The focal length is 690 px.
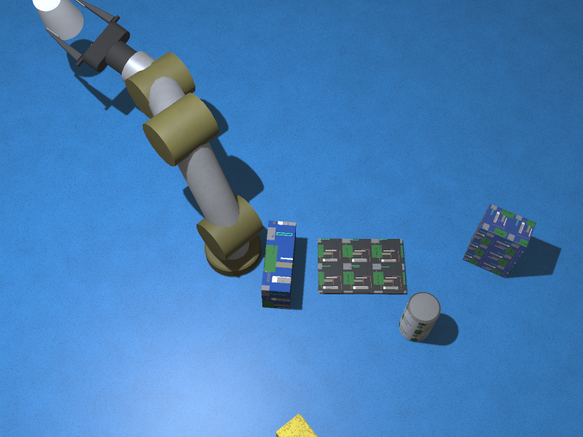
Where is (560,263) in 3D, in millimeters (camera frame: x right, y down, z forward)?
(602, 100, 1534)

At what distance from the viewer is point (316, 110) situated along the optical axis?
5.666 ft

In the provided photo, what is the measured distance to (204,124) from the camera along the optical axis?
1.245 meters

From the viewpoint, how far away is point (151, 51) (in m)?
1.813

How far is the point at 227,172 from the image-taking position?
1639mm

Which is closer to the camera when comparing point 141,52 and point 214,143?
point 141,52

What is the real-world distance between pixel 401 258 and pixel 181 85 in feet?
1.978

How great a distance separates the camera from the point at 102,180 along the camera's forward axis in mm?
1626

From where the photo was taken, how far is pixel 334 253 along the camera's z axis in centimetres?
153.0

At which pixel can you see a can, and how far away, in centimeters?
(419, 316), 134.4 centimeters

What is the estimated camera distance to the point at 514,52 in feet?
5.976

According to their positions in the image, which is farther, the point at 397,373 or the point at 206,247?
the point at 206,247

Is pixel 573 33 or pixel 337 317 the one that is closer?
pixel 337 317

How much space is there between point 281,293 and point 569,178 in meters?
0.765

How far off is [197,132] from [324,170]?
1.562ft

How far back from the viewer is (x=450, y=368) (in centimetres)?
141.9

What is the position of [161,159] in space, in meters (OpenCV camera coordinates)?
(-0.313, -0.141, 1.654)

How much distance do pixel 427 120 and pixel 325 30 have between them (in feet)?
1.264

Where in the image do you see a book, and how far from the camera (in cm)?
(361, 266), 151.5 cm
